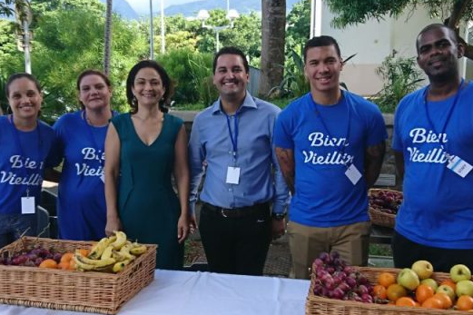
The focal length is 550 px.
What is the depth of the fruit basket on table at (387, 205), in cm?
393.0
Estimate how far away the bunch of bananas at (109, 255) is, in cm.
227.7
